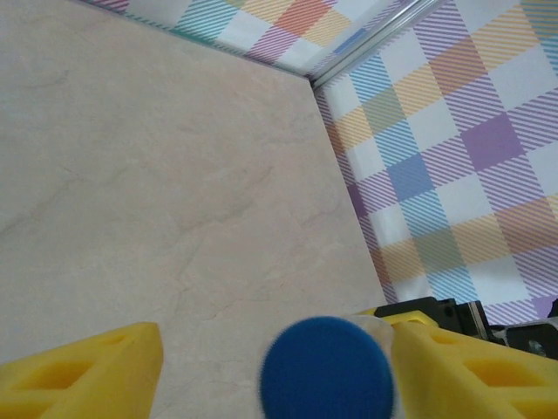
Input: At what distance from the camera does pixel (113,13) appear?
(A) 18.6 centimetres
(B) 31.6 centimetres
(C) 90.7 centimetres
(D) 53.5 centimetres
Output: (D)
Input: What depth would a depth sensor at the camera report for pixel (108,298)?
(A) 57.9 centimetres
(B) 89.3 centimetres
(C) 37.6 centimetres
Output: (C)
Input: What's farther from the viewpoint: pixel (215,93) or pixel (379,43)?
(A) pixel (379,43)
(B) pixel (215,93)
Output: (A)
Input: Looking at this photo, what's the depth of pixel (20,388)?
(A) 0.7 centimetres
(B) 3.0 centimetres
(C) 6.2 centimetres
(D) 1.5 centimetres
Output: (C)
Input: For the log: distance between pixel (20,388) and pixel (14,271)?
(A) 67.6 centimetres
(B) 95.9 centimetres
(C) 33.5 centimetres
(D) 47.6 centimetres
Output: (C)
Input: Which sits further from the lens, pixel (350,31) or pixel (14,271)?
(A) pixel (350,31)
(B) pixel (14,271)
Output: (A)
